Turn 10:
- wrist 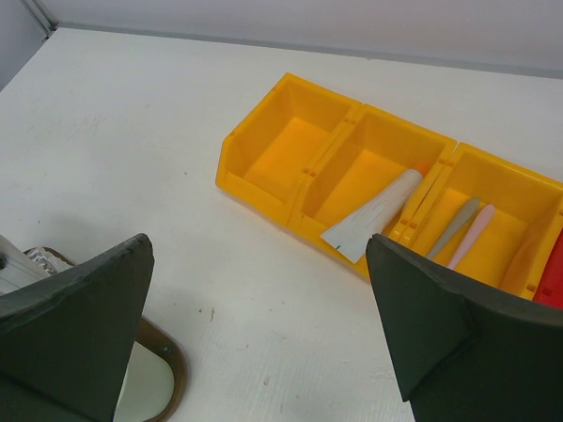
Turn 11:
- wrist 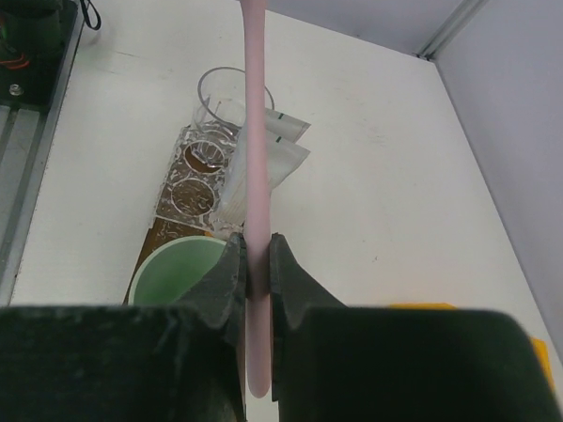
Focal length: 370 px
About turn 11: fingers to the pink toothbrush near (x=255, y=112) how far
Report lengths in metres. 0.052 m
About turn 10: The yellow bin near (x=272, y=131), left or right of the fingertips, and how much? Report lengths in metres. 0.013 m right
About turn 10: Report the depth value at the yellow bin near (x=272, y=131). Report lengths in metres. 0.530 m
